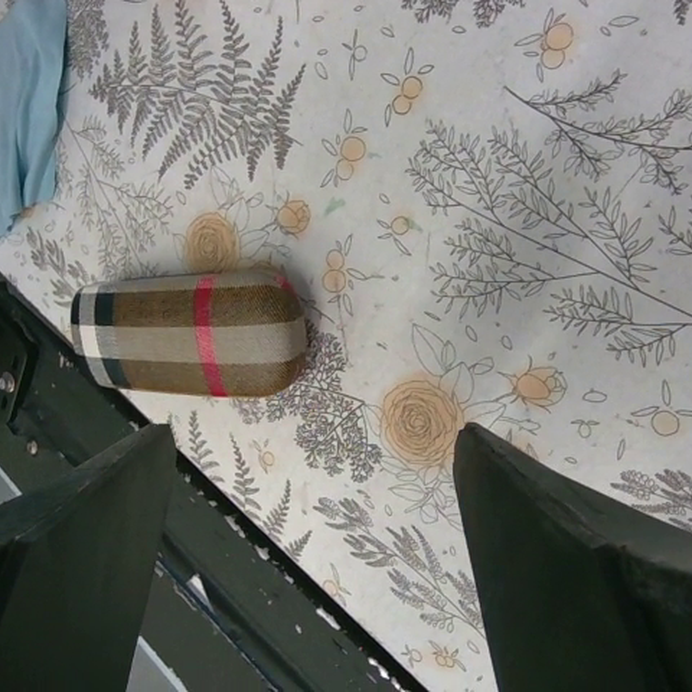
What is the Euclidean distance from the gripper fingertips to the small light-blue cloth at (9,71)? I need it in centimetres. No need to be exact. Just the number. 40
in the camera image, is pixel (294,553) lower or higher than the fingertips lower
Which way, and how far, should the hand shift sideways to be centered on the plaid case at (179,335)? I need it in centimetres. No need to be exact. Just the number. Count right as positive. -7
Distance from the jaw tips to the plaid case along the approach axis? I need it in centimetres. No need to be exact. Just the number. 12
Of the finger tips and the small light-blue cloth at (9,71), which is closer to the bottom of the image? the finger tips
